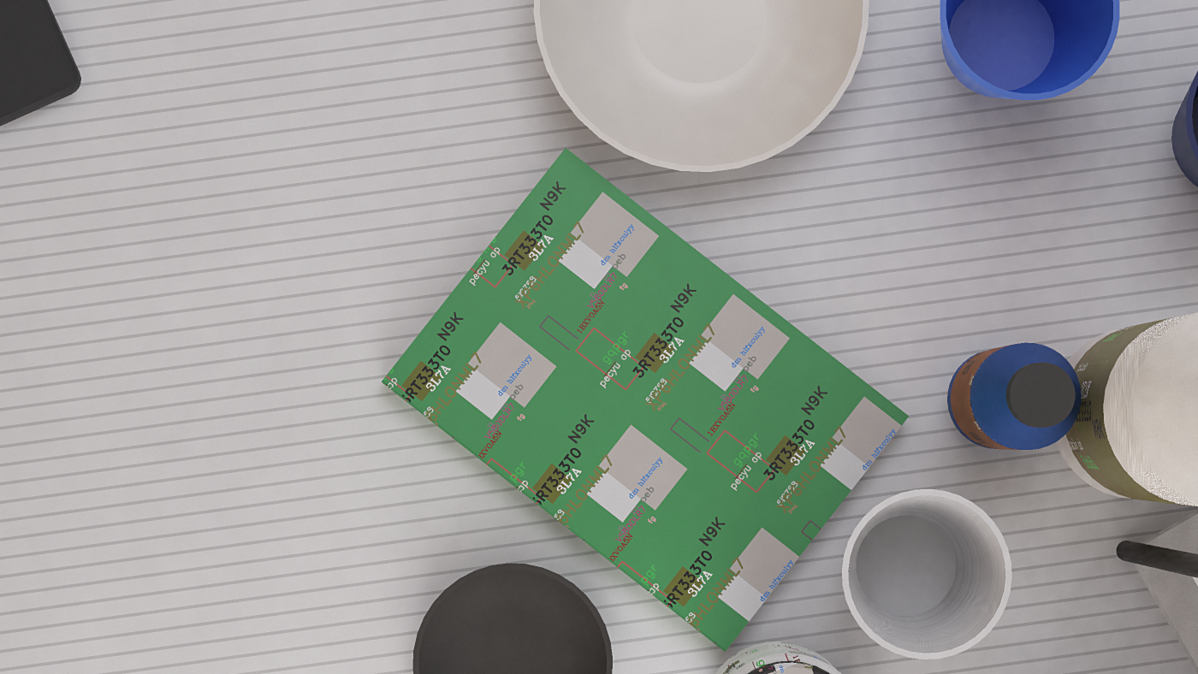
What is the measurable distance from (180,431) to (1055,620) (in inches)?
17.98

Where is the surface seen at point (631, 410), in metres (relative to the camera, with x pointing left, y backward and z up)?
(-0.016, -1.467, -0.037)

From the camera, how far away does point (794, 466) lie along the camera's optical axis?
146.7 centimetres

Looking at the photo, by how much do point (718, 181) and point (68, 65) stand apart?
13.25 inches

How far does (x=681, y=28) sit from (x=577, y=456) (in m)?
0.225

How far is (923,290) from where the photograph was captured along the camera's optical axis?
4.877 feet

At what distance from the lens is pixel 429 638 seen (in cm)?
146.5

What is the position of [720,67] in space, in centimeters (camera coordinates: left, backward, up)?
(-6.2, -148.6, 13.8)

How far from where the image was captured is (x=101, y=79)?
1.490m

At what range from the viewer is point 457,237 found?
1.487 m

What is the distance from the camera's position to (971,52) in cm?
148.7

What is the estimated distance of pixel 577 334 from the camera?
1.469 m

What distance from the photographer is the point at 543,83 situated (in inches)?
58.66

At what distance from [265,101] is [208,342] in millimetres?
127
